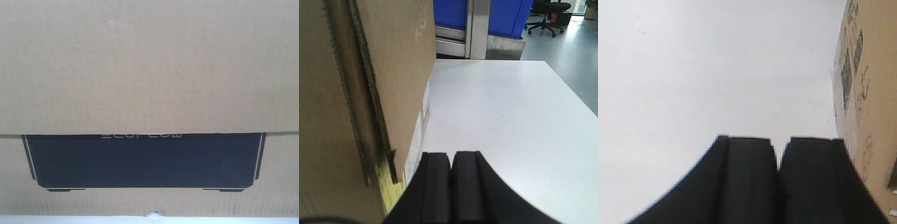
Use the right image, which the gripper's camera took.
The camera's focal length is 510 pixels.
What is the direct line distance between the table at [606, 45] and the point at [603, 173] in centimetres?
around 17.2 centimetres
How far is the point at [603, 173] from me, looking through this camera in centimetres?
around 34.8 centimetres
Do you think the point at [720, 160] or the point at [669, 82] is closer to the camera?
the point at [720, 160]
